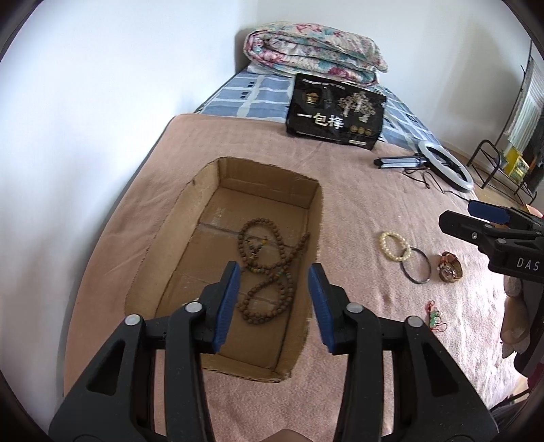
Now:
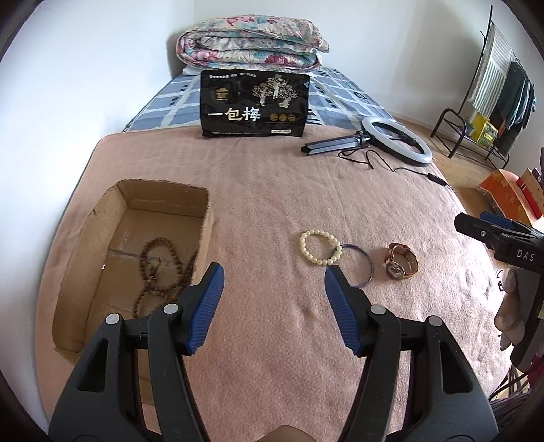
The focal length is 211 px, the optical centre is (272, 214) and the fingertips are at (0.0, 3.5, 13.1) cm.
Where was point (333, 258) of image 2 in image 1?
[405, 256]
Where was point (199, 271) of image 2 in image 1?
[312, 251]
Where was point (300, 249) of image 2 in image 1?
[381, 245]
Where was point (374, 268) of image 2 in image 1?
[431, 269]
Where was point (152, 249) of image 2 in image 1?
[251, 229]
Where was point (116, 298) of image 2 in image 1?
[204, 273]
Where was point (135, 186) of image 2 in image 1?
[238, 166]
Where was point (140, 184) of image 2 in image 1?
[246, 164]
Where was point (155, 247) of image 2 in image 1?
[256, 226]
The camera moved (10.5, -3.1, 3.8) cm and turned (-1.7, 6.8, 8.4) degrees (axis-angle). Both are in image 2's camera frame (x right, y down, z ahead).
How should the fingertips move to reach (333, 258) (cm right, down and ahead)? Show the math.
In image 1: (405, 256)
Lens distortion: too large to triangulate
Depth by eye ≈ 28.1 cm
Right of the camera ≈ 8.5 cm
Down from the camera ≈ 6.1 cm
From the fingertips = (right, down, depth) − fingertips = (8.5, 6.1, 28.1) − (0.0, 3.5, 13.1) = (8.5, 2.6, 15.0) cm
Between the fingers? no
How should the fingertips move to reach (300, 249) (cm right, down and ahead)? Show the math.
In image 1: (381, 245)
Lens distortion: too large to triangulate
Depth by eye ≈ 29.0 cm
Right of the camera = (x − centre x) × depth / focal length = (300 − 272) × 29.0 / 211 = 3.8 cm
Down from the camera = (y − centre y) × depth / focal length = (249 − 214) × 29.0 / 211 = 4.8 cm
From the fingertips = (right, down, depth) − fingertips = (3.8, 4.8, 29.0) − (0.0, 3.5, 13.1) = (3.8, 1.3, 15.9) cm
Between the fingers? no
